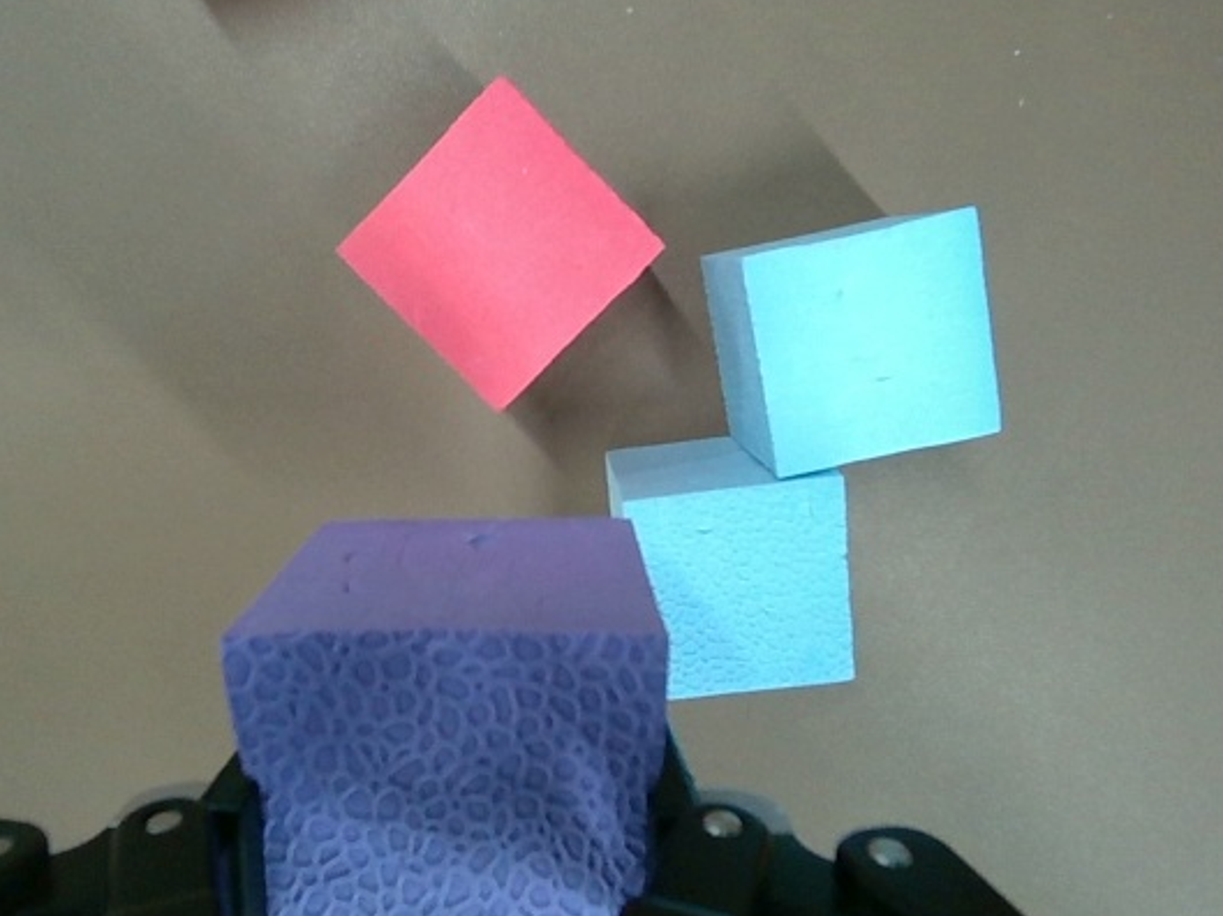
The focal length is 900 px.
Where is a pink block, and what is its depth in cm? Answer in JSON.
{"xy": [502, 244], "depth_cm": 23.0}
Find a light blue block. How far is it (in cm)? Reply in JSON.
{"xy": [851, 329], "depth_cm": 23.1}
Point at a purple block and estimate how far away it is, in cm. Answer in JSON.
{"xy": [447, 683], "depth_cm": 12.4}
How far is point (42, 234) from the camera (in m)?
0.290
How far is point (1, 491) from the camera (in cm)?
30.6
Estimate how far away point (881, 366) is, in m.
0.233
